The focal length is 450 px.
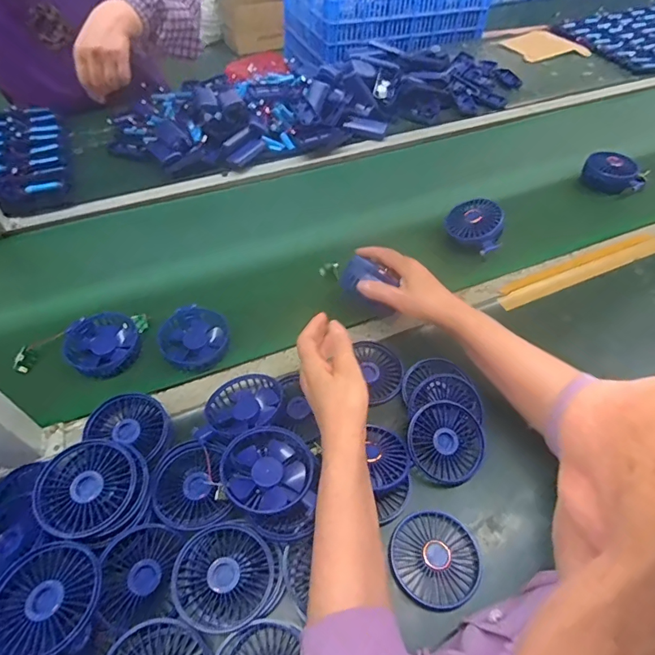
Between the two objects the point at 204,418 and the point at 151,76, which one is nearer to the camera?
the point at 204,418

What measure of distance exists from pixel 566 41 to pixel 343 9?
65.6 cm

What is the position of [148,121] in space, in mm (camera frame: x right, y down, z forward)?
(-368, -423, 924)

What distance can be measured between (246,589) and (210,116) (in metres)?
0.798

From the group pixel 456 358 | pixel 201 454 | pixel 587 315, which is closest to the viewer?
pixel 201 454

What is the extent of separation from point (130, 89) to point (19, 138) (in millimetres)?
249

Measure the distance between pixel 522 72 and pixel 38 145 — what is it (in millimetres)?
1110

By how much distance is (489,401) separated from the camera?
1.744ft

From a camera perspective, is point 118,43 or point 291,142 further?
point 291,142

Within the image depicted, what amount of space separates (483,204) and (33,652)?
741 mm

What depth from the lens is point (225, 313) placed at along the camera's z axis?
28.72 inches

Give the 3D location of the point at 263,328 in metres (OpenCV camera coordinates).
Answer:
(-0.108, 0.001, 0.754)

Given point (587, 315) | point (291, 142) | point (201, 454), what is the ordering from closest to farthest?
point (201, 454)
point (587, 315)
point (291, 142)

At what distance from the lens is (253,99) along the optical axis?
2.888ft

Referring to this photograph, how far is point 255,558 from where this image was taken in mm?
425

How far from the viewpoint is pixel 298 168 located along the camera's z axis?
34.46 inches

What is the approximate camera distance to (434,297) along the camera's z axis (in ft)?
1.753

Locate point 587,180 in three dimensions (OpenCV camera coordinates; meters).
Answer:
(0.483, -0.273, 0.833)

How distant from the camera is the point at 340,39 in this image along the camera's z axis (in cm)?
137.3

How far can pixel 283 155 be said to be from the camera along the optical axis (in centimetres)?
87.9

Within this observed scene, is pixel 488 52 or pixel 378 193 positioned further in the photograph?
pixel 488 52

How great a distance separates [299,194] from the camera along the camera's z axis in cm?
87.2

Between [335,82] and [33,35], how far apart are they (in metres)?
0.613
